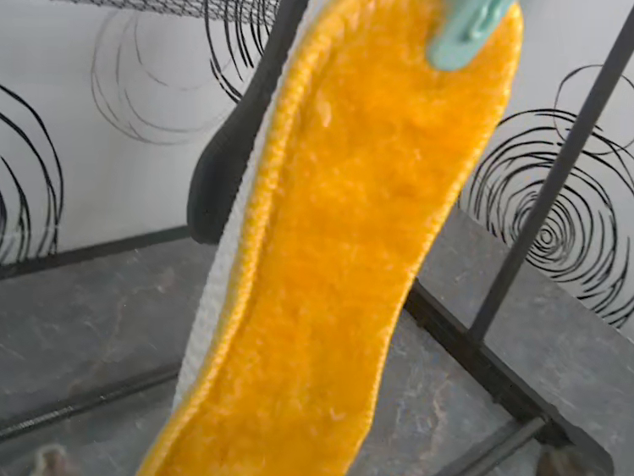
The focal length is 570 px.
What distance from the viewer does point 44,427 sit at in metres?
0.43

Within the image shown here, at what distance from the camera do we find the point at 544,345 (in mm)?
697

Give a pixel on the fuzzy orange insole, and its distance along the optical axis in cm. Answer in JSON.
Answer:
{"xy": [314, 273], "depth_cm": 13.9}

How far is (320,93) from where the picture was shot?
119mm

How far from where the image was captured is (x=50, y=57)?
19.30 inches

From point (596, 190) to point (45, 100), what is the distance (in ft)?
2.35

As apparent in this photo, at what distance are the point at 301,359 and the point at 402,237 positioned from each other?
38 mm

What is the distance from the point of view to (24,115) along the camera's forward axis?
50.4 cm

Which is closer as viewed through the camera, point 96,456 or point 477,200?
point 96,456

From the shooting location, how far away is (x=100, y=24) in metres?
0.51

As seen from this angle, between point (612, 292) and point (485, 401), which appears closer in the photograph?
point (485, 401)

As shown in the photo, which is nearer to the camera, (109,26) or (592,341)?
(109,26)

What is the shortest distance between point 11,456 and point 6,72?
0.941 ft

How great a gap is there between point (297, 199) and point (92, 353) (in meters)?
0.42

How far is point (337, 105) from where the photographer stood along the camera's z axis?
0.397 feet

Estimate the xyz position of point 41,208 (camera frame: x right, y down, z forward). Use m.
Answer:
(-0.277, -0.030, 0.564)

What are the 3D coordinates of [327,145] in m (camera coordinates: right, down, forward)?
(0.002, -0.020, 0.125)

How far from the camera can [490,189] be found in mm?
932
